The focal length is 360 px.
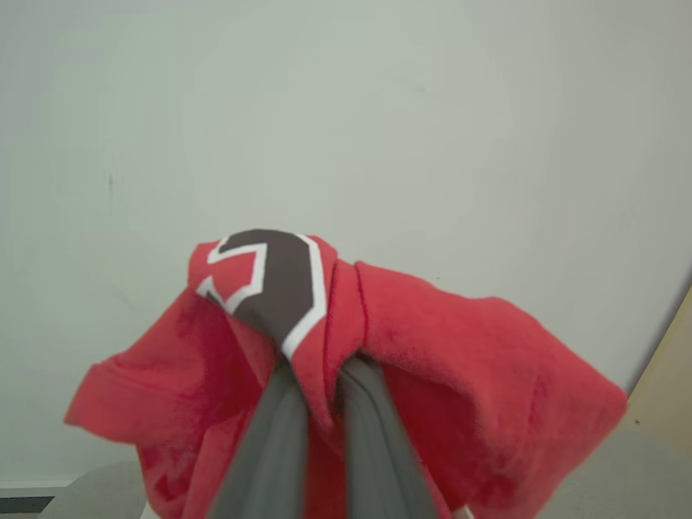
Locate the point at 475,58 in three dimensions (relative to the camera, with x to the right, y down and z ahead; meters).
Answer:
(0.190, -0.299, 0.545)

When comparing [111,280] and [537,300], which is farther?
[537,300]

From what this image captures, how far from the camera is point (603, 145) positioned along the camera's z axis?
2.175 feet

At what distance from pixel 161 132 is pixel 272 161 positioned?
14.3 cm

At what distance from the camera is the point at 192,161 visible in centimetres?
46.5

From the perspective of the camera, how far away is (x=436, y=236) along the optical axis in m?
0.609

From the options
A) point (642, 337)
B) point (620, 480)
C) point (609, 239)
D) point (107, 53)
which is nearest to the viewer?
point (107, 53)

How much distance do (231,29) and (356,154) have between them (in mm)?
220

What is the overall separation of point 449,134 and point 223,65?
0.339 m

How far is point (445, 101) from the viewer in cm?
54.9

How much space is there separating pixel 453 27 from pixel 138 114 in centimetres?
44.6

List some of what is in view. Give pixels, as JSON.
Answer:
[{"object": "red garment", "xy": [462, 352]}]

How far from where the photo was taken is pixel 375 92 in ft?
1.690

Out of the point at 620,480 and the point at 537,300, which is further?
the point at 537,300

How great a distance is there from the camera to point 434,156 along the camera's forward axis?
568 millimetres

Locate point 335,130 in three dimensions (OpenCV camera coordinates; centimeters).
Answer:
(-1.8, -18.2, 51.2)

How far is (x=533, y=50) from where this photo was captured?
570mm

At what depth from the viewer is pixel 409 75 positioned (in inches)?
20.57
